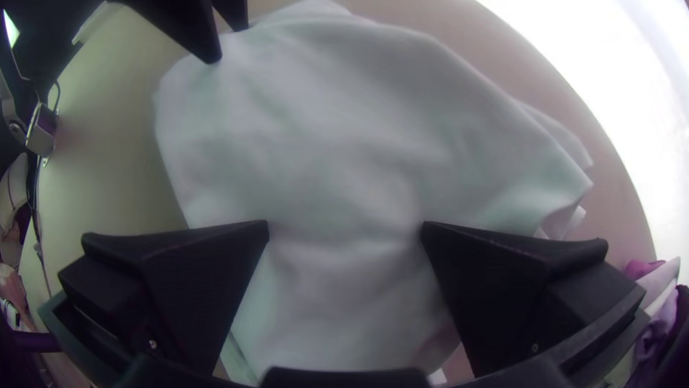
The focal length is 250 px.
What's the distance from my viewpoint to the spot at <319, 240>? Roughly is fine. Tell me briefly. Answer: Approximately 4 inches.
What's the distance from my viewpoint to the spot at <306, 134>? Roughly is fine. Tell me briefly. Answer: Approximately 4 inches.
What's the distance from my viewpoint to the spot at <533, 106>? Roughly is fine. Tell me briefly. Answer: Approximately 7 inches.
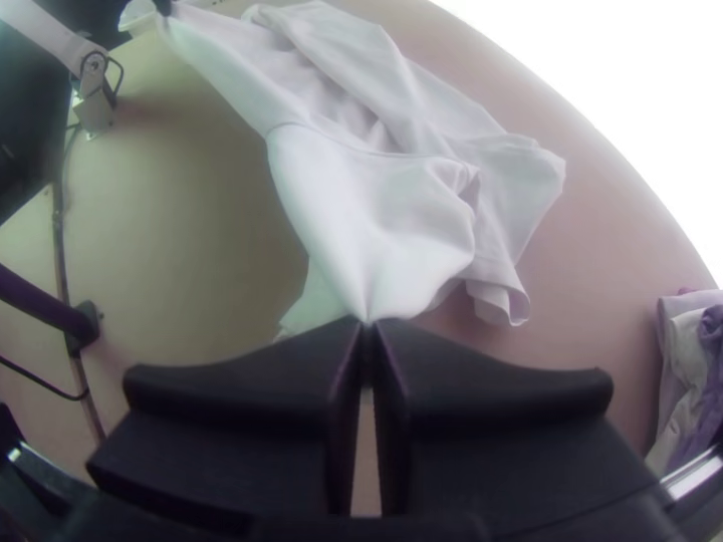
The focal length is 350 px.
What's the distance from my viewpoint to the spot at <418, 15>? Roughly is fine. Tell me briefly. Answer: Approximately 21 inches.
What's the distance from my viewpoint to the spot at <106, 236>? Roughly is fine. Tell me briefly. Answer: Approximately 13 inches.
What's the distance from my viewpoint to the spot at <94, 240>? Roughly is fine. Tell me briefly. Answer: Approximately 12 inches.
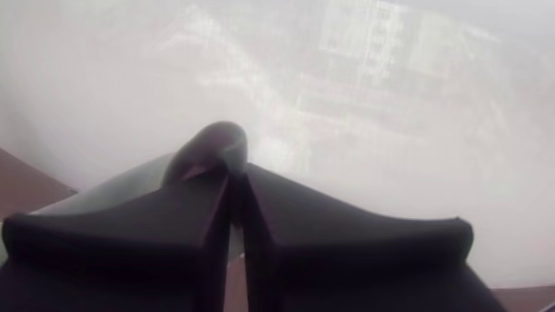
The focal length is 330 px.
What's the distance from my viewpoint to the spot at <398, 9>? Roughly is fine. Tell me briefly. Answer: Approximately 11 inches.
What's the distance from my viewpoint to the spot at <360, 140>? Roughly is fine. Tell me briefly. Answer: Approximately 14 inches.
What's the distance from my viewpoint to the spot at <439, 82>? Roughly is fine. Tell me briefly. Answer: Approximately 12 inches.
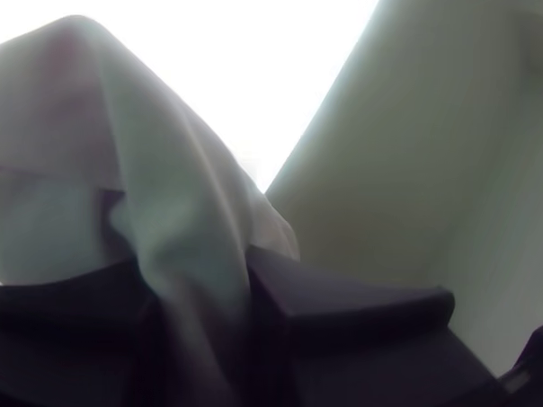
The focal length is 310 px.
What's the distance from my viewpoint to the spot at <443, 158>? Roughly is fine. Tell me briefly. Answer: Approximately 33 inches.
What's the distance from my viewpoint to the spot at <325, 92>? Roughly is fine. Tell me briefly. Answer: Approximately 22 inches.
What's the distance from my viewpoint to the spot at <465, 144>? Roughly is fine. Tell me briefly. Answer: Approximately 33 inches.
